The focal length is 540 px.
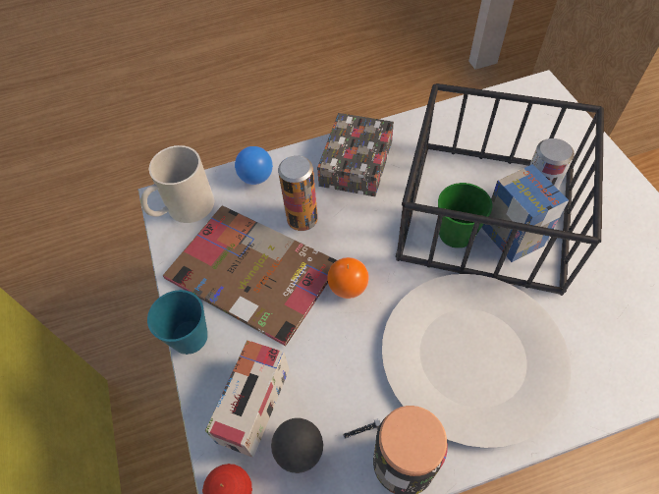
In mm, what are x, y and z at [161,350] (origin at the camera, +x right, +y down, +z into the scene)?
(-503, 308, 1585)

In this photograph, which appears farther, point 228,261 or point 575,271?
point 228,261

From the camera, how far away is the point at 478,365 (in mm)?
759

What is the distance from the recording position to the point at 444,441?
0.578 metres

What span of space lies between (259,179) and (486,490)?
0.983 meters

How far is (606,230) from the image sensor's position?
2.887ft

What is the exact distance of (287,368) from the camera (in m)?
0.756

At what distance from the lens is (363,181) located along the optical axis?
909mm

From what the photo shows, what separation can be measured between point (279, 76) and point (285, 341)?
66.56 inches

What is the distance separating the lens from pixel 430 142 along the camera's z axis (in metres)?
1.001

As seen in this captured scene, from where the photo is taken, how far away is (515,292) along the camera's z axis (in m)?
0.809

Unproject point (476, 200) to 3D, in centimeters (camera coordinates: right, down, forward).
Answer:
(23.0, -7.2, 85.1)

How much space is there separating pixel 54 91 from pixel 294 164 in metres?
1.900

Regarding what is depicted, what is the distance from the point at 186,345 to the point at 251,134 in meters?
1.437

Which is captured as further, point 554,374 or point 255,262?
point 255,262

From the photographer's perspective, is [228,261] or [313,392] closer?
[313,392]

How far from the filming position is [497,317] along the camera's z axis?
79.9 centimetres

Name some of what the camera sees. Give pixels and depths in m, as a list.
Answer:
- book (252,273): 0.849 m
- can (299,192): 0.814 m
- jar (409,450): 0.575 m
- box (248,399): 0.680 m
